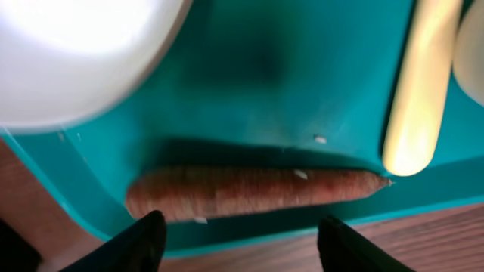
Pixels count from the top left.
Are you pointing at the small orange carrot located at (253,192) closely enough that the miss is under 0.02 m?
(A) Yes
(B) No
A
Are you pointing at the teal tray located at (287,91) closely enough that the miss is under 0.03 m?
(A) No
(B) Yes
A
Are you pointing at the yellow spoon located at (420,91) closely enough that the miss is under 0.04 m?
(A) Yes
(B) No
B
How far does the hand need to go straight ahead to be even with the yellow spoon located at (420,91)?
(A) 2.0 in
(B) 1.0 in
B
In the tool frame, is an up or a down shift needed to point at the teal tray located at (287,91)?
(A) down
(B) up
B
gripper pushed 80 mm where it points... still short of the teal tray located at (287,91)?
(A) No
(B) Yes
A
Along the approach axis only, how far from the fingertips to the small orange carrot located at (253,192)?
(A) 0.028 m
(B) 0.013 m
A
